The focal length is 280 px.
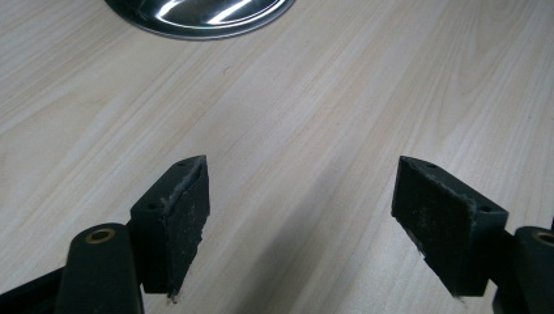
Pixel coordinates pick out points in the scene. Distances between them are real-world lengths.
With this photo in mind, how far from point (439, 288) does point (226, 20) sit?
0.636 feet

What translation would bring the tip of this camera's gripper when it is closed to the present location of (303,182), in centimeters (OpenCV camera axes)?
(0.4, 0.6, 3.6)

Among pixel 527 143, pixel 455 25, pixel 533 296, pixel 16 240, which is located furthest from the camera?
pixel 455 25

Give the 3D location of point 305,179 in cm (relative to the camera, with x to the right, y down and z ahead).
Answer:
(1.5, 1.2, 15.0)

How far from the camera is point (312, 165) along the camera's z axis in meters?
0.154

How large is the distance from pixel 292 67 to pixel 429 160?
3.87 inches

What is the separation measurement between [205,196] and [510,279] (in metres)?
0.083

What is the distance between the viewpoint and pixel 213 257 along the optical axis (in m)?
0.131

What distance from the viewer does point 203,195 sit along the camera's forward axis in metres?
0.092

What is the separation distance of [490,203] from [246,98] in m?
0.129

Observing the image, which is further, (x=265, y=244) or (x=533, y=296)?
(x=265, y=244)

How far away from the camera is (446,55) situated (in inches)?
7.60

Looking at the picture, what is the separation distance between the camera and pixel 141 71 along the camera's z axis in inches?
6.61

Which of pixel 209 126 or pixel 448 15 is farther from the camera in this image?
pixel 448 15

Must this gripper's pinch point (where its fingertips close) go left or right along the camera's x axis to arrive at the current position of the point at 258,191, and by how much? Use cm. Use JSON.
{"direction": "left", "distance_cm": 1.9}

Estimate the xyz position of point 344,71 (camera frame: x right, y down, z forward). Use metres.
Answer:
(0.043, -0.055, 0.181)

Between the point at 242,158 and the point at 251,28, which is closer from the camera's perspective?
the point at 242,158

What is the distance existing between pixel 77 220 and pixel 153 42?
112 mm

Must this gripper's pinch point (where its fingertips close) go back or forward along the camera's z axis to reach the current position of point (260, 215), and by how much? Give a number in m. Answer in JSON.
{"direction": "forward", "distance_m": 0.027}

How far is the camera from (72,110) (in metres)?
0.154

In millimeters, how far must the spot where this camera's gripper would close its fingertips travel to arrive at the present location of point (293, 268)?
49

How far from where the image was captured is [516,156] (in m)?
0.167

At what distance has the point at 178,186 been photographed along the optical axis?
76 mm

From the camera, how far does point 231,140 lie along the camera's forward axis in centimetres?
15.5

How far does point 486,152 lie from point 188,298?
180 millimetres

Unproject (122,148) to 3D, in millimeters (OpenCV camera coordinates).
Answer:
(-81, -5, 148)

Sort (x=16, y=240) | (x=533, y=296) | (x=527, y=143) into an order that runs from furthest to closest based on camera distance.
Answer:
(x=527, y=143), (x=16, y=240), (x=533, y=296)
